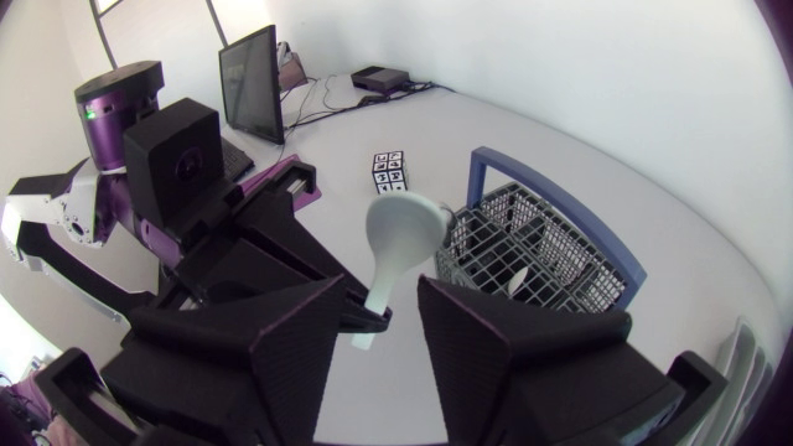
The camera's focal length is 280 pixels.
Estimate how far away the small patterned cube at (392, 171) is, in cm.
54.3
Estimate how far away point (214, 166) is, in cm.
13.0
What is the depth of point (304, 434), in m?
0.075
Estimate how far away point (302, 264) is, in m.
0.123
